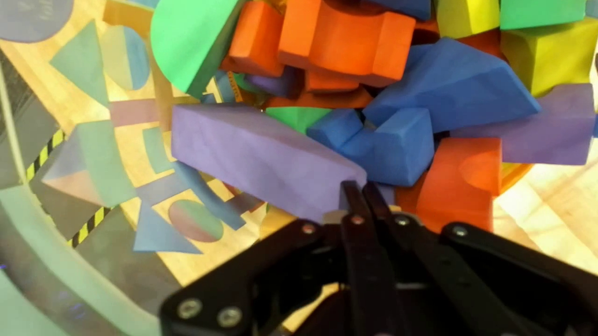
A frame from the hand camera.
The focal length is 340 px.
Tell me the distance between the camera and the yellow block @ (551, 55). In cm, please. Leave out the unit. 15.9
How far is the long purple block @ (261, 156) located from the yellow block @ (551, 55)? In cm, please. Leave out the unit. 14.8
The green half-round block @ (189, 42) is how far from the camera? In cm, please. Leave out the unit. 18.1
